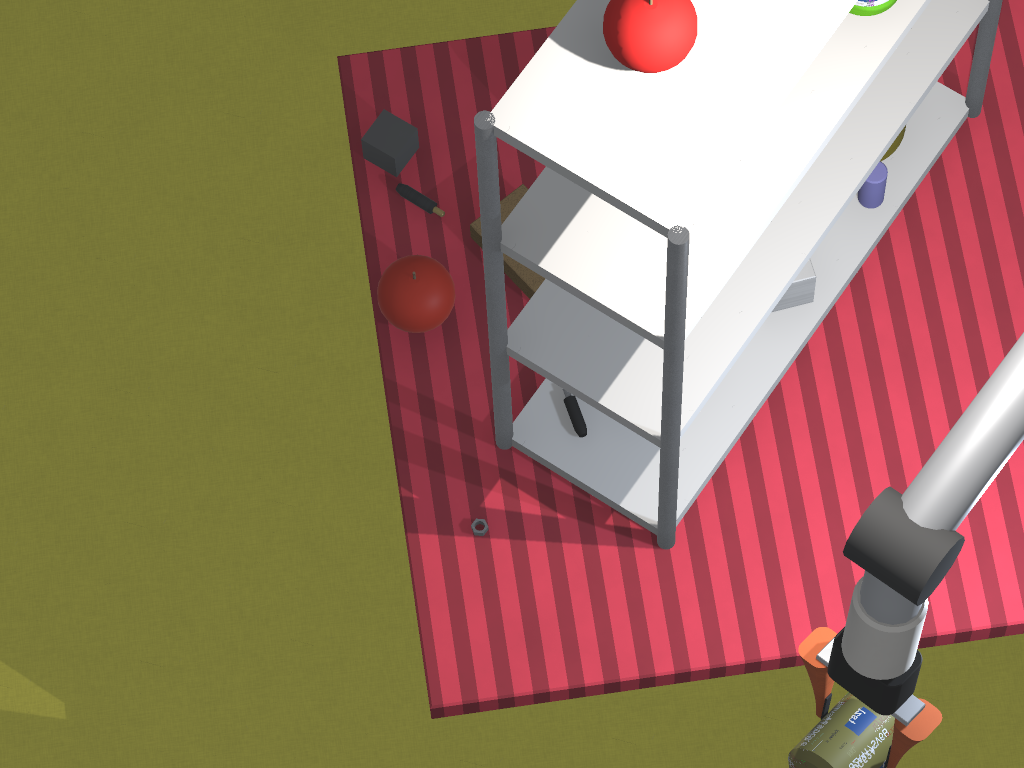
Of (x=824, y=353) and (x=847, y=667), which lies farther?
(x=824, y=353)

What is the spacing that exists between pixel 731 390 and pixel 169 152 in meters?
1.172

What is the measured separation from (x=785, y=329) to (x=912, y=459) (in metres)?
0.159

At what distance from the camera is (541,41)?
10.946ft

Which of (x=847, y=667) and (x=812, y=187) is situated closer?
(x=847, y=667)

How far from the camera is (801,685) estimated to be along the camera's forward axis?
3.880 meters

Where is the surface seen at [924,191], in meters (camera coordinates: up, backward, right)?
(0.171, -3.265, 0.366)

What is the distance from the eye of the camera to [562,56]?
8.739ft

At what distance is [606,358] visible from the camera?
298.0 centimetres

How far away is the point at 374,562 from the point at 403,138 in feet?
2.638

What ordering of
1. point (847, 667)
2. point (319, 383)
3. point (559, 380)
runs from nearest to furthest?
1. point (847, 667)
2. point (559, 380)
3. point (319, 383)

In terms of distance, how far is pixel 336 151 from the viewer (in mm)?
4154

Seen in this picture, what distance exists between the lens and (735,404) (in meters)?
3.168

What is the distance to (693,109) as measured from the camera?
8.672ft

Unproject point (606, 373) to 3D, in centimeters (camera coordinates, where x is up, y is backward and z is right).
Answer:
(0.8, -297.5, 7.6)

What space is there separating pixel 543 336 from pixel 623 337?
65 mm

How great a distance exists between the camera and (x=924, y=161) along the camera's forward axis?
3.260 metres
